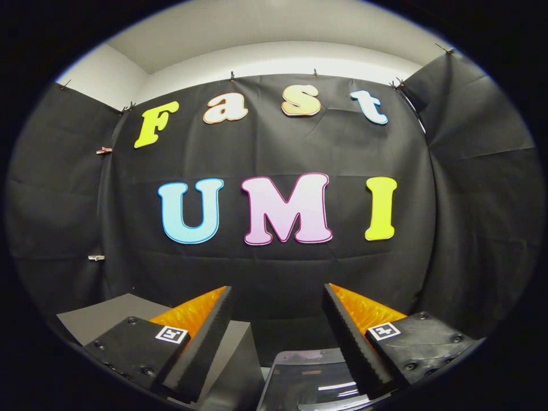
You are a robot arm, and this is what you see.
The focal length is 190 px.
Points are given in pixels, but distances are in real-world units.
Q: Checking: how far is the spot at pixel 342,285 from the spot at pixel 342,137? A rough figure will do. Spell it out.
A: Seventy-five centimetres.
Q: please estimate depth for the spot at pixel 342,137
A rough figure will do. Spell it out.
A: Seventy-six centimetres.
Q: What is the true 3D distance from the spot at pixel 178,110 to the spot at pixel 195,185? A rough figure will do. Spell it out.
A: Fifty-two centimetres.
Q: How far is the spot at pixel 187,251 away from the spot at pixel 367,257? A rough figure will do. Spell it out.
A: Seventy-eight centimetres.
Q: Report the depth value at the spot at pixel 367,257. A rough figure will do. Spell it out.
A: Seventy-one centimetres.
